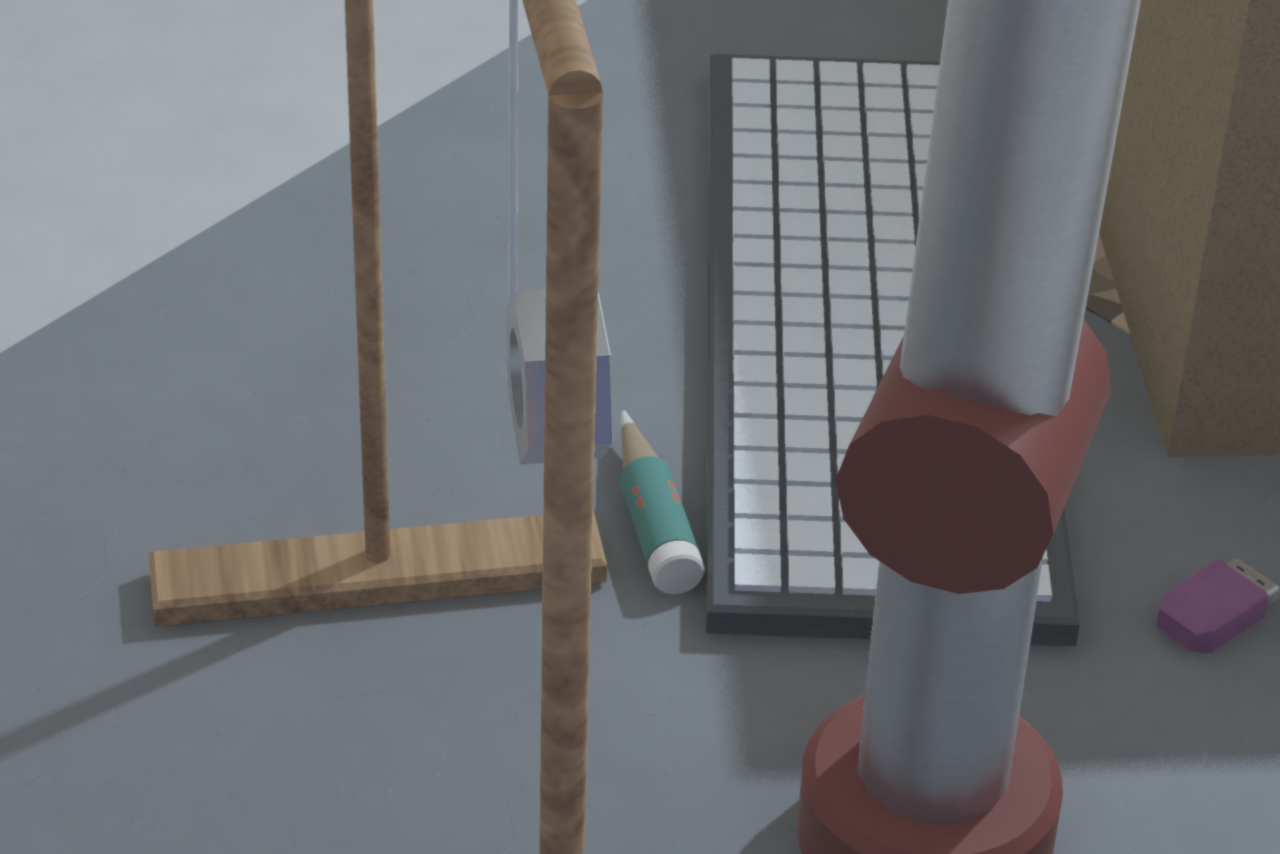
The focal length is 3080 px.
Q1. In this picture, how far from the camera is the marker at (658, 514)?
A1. 1102 mm.

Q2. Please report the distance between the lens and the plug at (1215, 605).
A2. 1082 mm.

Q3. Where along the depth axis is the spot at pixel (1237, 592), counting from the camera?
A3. 1088 mm.

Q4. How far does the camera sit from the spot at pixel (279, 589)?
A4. 1076 mm.

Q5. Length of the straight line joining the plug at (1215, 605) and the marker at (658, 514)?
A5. 199 mm.

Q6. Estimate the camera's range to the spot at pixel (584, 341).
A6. 526 mm.

